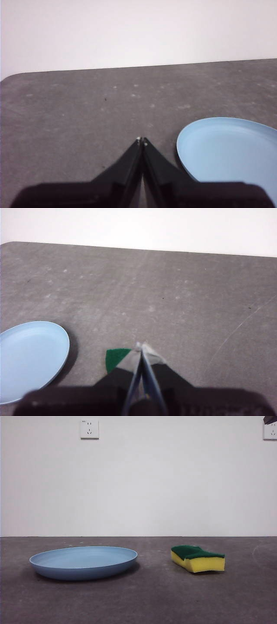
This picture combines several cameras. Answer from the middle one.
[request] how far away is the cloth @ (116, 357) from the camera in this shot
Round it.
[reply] around 38 centimetres
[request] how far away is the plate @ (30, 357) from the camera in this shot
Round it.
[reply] around 42 centimetres
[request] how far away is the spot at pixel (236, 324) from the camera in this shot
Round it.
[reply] around 47 centimetres
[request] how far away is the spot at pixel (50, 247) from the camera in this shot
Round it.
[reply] around 84 centimetres
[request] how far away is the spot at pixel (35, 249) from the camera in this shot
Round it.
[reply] around 83 centimetres
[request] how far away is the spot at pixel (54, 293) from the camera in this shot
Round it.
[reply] around 60 centimetres
